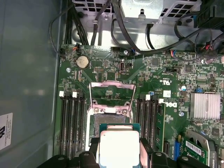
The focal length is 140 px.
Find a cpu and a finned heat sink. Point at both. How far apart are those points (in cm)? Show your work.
Cpu: at (117, 144), depth ≈ 14.6 cm
Finned heat sink: at (204, 105), depth ≈ 22.4 cm
Gap in the image plane ≈ 14.9 cm
Depth gap = 22.4 - 14.6 = 7.8 cm
Total distance = √(gap in the image plane² + depth gap²) = √(14.9² + 7.8²) = 16.8 cm
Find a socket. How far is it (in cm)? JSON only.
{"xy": [107, 120], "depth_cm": 22.6}
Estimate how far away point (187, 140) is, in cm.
20.2
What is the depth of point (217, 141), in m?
0.234
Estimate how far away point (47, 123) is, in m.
0.207
